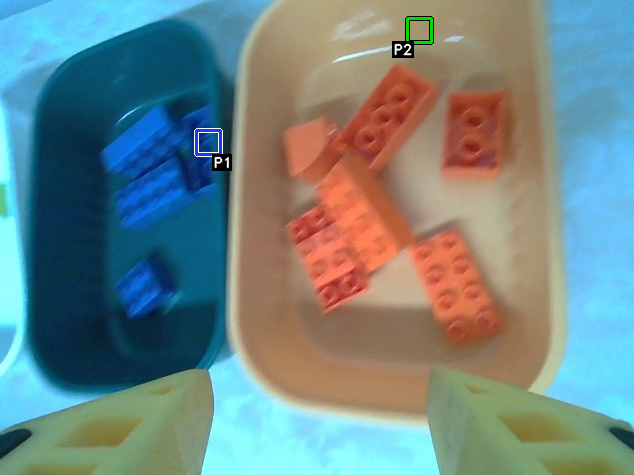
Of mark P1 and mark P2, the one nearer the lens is mark P2.
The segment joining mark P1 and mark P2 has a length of 6.5 inches.
